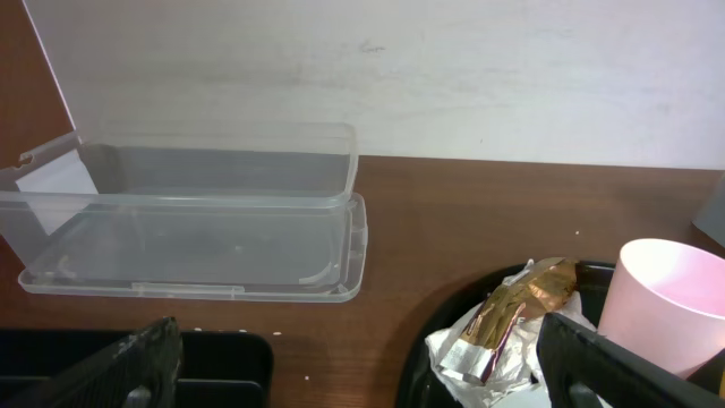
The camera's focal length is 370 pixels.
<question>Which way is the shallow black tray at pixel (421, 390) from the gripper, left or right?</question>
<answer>Right</answer>
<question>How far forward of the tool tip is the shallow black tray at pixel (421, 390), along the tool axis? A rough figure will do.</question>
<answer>10 cm</answer>
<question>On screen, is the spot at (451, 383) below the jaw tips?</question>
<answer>Yes</answer>
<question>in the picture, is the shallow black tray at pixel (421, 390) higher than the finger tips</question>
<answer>No</answer>
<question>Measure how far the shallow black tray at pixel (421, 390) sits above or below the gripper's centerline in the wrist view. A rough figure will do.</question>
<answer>Down 16 cm</answer>
